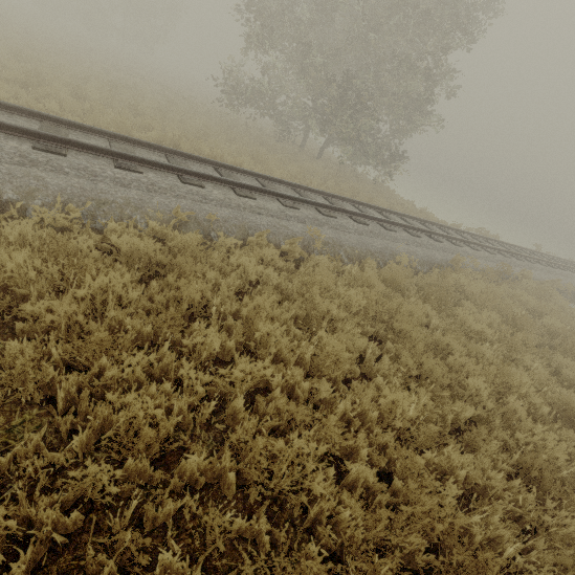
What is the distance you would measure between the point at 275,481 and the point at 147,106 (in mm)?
16638

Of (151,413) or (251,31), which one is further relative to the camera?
(251,31)

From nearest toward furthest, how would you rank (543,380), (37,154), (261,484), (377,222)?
(261,484)
(37,154)
(543,380)
(377,222)

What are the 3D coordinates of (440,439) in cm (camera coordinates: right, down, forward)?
(214, 214, 478)

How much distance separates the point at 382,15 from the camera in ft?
56.0

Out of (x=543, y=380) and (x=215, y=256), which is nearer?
(x=215, y=256)

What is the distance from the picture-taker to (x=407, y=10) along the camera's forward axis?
1735cm

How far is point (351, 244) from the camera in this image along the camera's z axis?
9243mm

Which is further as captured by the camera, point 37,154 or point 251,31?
point 251,31

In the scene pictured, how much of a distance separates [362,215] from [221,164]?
480 cm

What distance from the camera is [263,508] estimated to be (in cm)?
279

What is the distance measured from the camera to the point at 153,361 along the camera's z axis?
11.1 ft

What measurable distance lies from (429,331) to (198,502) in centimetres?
552

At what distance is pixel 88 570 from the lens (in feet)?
6.88

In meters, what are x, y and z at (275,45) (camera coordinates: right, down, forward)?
(-0.65, -12.40, 17.62)

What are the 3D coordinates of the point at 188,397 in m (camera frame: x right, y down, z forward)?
(-1.08, 1.19, 3.53)

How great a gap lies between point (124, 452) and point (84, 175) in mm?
5553

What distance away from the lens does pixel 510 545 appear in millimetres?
3255

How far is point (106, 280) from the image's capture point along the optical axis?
378cm

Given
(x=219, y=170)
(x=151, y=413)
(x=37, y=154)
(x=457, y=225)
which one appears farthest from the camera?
(x=457, y=225)

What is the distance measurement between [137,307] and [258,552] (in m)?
2.99

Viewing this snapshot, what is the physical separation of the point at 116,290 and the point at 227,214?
4044 mm

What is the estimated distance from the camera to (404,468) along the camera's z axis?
12.1 ft
